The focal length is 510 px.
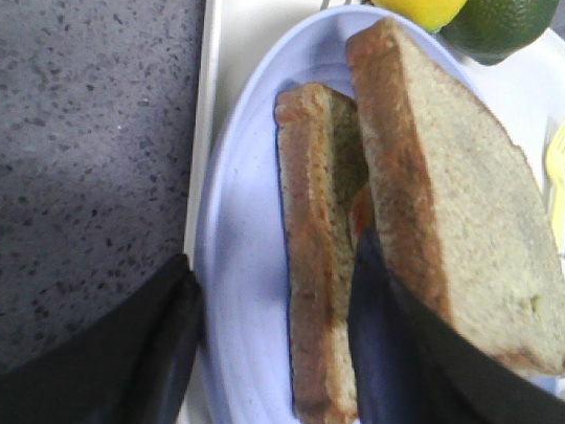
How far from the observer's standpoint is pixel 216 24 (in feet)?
0.607

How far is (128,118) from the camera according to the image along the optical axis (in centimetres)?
17.4

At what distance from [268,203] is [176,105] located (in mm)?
50

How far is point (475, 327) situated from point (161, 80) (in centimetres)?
13.2

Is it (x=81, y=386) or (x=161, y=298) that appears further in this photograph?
(x=161, y=298)

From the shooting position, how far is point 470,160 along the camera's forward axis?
18.0cm

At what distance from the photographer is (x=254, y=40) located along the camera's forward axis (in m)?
0.211

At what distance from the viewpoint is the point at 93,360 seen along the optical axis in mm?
77

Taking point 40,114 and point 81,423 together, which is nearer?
point 81,423

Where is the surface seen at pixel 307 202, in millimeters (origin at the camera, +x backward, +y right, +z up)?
(-171, 8, 3)

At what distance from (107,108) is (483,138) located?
0.457ft

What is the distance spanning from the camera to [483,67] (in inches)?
13.39

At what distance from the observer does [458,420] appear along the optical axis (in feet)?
0.235

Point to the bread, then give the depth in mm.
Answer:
(453, 195), 160 mm

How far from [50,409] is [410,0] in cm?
22.3

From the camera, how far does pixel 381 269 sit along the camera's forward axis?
11.9 cm

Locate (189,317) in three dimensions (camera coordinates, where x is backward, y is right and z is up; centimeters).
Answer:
(-11.2, -2.0, -2.3)

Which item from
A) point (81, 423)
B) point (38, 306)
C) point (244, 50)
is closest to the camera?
point (81, 423)
